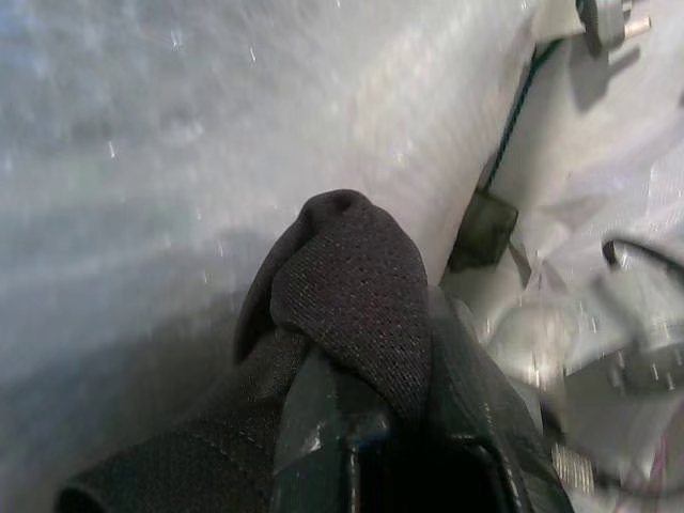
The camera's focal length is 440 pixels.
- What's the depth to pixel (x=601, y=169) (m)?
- Pixel (x=601, y=169) sits about 0.480 metres away.
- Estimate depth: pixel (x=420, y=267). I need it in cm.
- I'd estimate 7.8 centimetres.
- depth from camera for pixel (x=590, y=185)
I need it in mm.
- I'd say 489 millimetres.
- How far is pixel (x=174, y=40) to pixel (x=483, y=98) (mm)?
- I get 196 millimetres.
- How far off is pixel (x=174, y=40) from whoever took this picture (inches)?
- Depth: 3.7 inches.
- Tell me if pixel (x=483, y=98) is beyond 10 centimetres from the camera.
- yes
